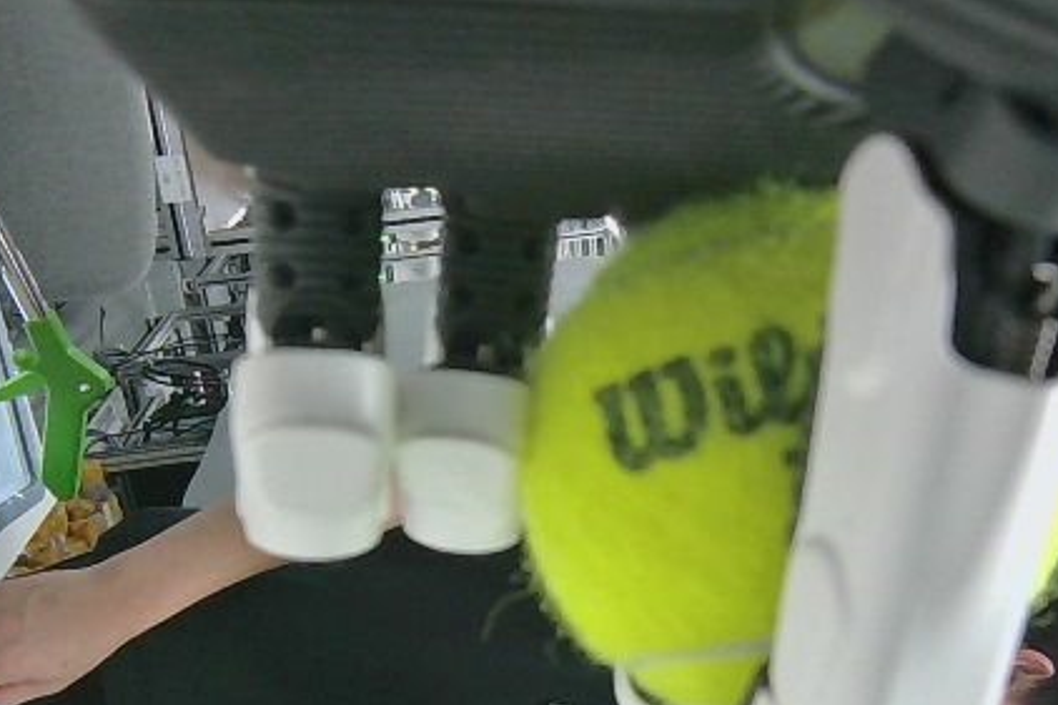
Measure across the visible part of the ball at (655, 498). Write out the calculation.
Physical span ≈ 4.7 cm
Opposite edges: (630, 677), (697, 207)
Span in pixels = √((697 - 630)² + (677 - 207)²) = 475 px
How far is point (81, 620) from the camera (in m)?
0.888
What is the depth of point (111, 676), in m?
0.949
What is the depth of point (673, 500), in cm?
10.8
